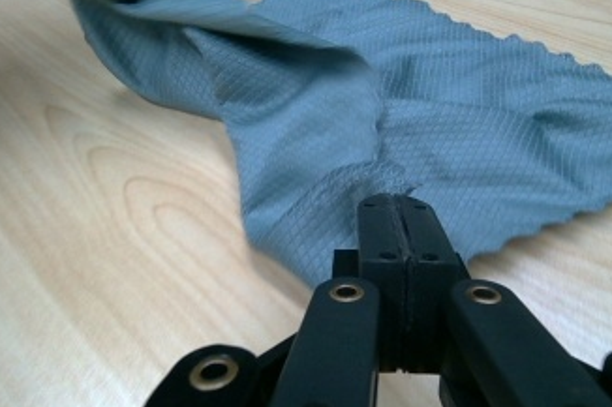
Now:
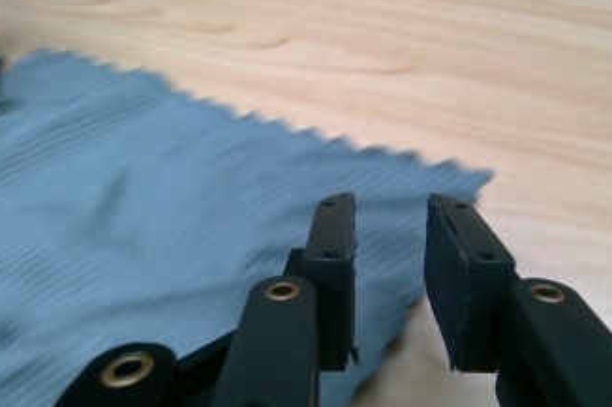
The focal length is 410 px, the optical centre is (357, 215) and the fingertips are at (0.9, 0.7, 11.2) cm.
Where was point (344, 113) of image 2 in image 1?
[580, 49]
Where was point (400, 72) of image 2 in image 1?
out of view
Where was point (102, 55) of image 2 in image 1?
out of view
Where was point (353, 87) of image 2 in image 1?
[589, 31]
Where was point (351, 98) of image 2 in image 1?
[586, 38]
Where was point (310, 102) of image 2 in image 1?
[551, 36]
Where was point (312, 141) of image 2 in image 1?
[571, 62]
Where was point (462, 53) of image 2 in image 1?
out of view
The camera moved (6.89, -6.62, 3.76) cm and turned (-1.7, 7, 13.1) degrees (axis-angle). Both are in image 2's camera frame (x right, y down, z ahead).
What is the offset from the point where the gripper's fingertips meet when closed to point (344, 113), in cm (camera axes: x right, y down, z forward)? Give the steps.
Same point in image 1: (580, 49)
Lens distortion: small
With the camera's turn undone = (580, 49) rotated by (1.7, -7, -13.1) degrees = (480, 4)
Shift in x = 480 - 344 = 136 px
Pixels from centre = 480 - 357 = 123 px
Depth = (focal length * move right - pixels from centre * move ahead) / shift = (410 * 6.89 - 123 * 3.76) / 136 = (2824.9 - 462.48) / 136 = 2362.42 / 136 = 17.4 cm
Right of the camera = (x - centre x) * depth / focal length = (344 - 357) * 17.4 / 410 = -0.6 cm
Down from the camera = (y - centre y) * depth / focal length = (113 - 215) * 17.4 / 410 = -4.3 cm
Offset = (right, down, depth) - fingertips = (-0.6, -4.3, 17.4) - (0.9, 0.7, 11.2) = (-1.5, -5.0, 6.2) cm
Is that point where the fingertips would close? no
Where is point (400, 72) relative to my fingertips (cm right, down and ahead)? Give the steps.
Same point in image 1: out of view, so can't triangulate
Depth ≈ 18.2 cm
Right of the camera = (x - centre x) * depth / focal length = (400 - 357) * 18.2 / 410 = 1.9 cm
Down from the camera = (y - centre y) * depth / focal length = (72 - 215) * 18.2 / 410 = -6.3 cm
Offset = (right, down, depth) - fingertips = (1.9, -6.3, 18.2) - (0.9, 0.7, 11.2) = (1.0, -7.0, 7.0) cm
Is that point where the fingertips would close? no
